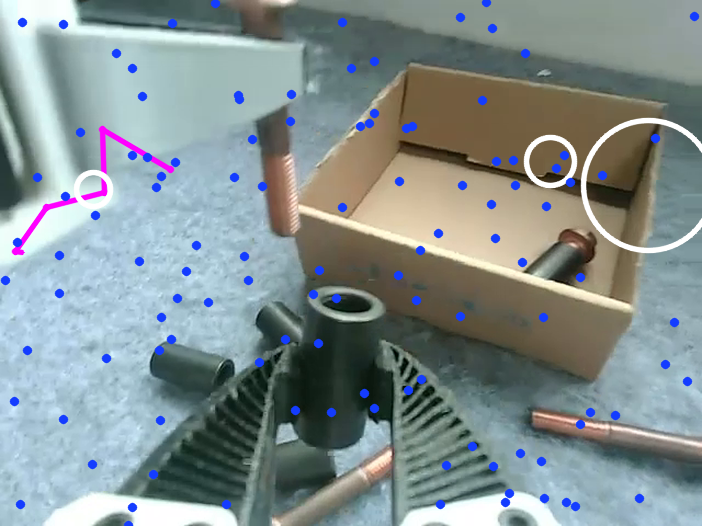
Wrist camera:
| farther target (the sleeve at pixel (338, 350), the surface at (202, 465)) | the sleeve at pixel (338, 350) |
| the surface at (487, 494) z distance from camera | 7.8 cm |
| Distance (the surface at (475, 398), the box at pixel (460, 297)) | 4.4 cm |
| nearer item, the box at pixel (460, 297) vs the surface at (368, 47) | the box at pixel (460, 297) |
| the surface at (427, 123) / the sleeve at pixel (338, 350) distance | 24.9 cm |
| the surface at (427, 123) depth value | 32.8 cm |
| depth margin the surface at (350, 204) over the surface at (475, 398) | 7.9 cm |
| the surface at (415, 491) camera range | 7.9 cm |
